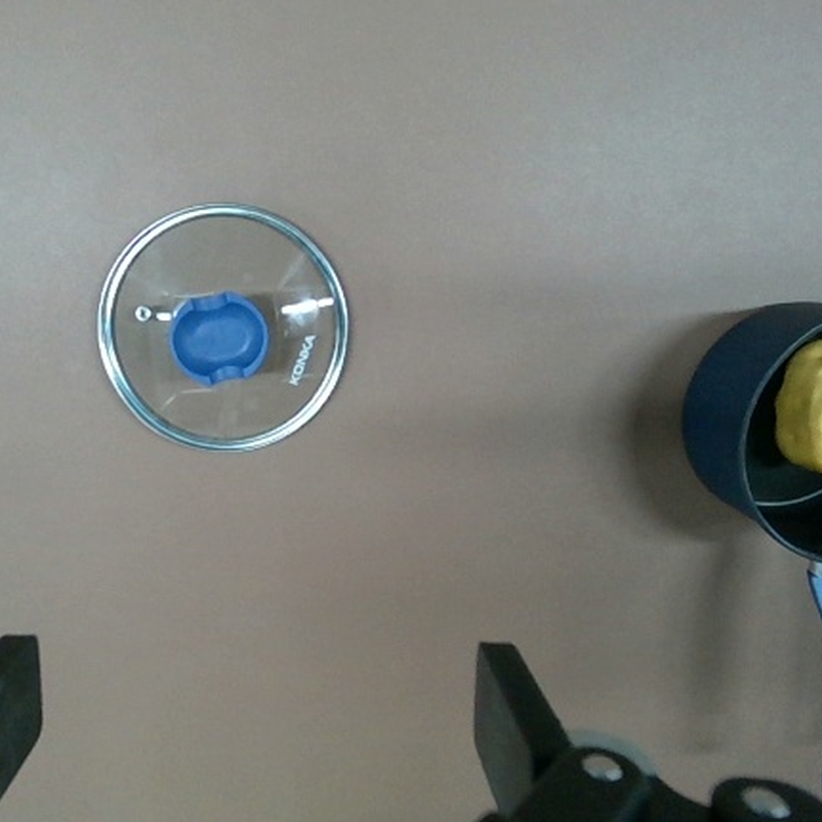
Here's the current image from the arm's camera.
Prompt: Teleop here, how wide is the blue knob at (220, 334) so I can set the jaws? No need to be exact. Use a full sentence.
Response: The true width of the blue knob at (220, 334) is 6 centimetres.

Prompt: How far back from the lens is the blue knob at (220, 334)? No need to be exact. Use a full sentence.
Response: The distance from the camera to the blue knob at (220, 334) is 46 centimetres.

